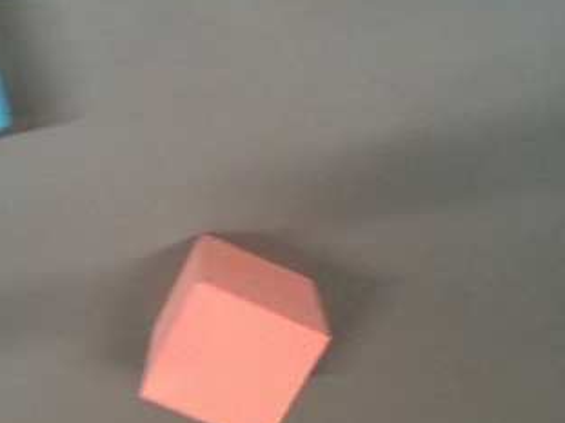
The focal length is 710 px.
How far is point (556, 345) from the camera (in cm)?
35.3
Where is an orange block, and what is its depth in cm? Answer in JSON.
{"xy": [238, 342], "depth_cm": 29.4}
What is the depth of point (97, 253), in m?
0.349
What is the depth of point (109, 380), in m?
0.372
